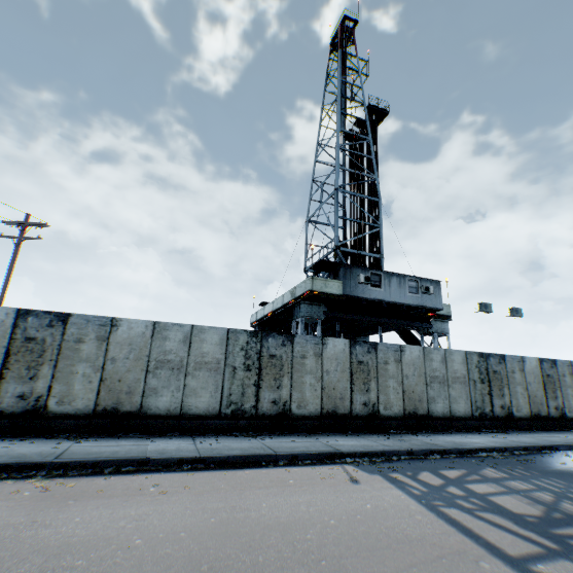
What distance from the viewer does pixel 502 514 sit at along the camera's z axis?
5478 millimetres

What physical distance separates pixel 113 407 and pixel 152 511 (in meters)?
5.87

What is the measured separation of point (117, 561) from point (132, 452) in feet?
15.2

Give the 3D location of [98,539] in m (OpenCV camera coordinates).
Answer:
(-2.31, 3.12, 4.22)

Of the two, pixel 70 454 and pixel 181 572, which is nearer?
pixel 181 572

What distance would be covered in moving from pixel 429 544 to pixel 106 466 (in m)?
6.39

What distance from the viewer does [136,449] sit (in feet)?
27.2

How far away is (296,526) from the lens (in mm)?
4786

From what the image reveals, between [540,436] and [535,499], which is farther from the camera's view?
[540,436]

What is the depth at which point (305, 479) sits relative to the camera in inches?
275

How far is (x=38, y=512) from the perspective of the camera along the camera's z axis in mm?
4931

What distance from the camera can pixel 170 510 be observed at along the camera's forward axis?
5.17 m

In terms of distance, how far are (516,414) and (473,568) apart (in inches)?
574

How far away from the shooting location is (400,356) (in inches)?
546

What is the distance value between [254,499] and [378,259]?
22.0m

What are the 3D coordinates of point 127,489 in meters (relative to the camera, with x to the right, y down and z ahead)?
(-2.82, 3.61, 6.05)

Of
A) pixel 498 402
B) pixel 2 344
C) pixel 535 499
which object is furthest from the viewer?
pixel 498 402

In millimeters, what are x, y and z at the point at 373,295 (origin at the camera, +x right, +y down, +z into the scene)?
(4967, 520, 18432)

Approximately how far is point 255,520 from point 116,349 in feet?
24.5

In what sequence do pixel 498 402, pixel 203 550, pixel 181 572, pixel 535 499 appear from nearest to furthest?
pixel 181 572 → pixel 203 550 → pixel 535 499 → pixel 498 402

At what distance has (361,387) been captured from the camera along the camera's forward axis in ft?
42.4

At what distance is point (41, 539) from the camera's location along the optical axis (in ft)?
13.7

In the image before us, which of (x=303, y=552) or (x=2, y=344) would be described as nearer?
(x=303, y=552)
